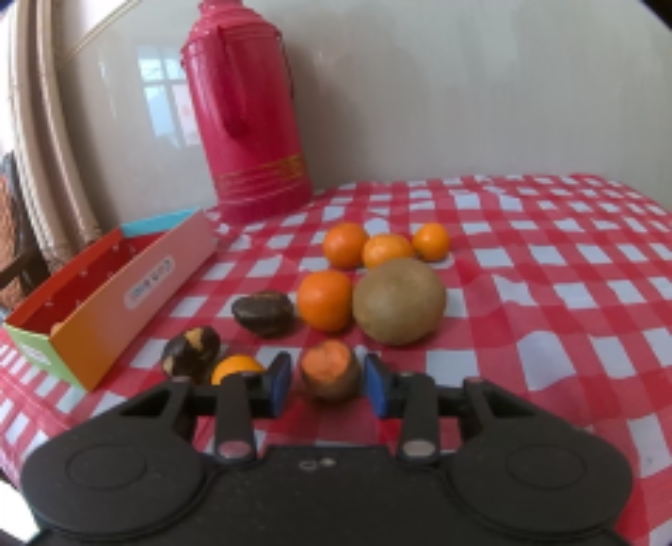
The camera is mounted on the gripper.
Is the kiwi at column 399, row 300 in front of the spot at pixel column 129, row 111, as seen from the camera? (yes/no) Yes
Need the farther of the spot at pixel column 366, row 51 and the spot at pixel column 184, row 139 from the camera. The spot at pixel column 184, row 139
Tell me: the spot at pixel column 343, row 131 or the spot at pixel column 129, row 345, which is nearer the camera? The spot at pixel column 129, row 345
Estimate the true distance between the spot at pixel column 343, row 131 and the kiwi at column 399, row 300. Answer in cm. 40.8 centimetres
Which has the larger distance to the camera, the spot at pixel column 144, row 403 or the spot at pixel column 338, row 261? The spot at pixel column 338, row 261
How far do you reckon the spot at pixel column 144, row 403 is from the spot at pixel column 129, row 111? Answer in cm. 71.7 centimetres
